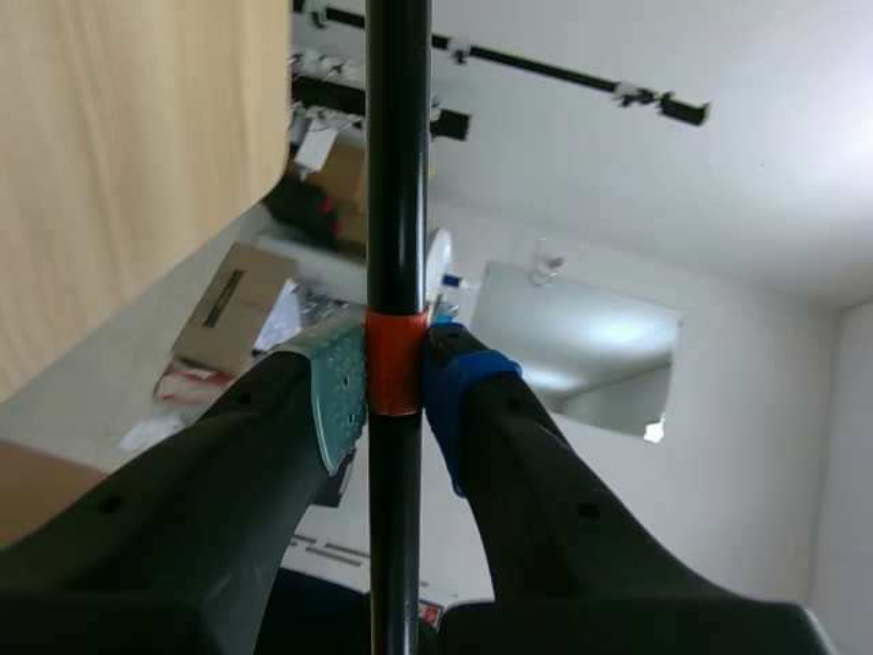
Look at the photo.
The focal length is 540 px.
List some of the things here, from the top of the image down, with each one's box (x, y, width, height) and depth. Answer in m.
cardboard box: [307, 145, 60, 69], 2.102 m
cardboard box: [173, 243, 131, 132], 1.903 m
red and white package: [154, 359, 81, 48], 1.771 m
cardboard box: [0, 442, 105, 107], 0.636 m

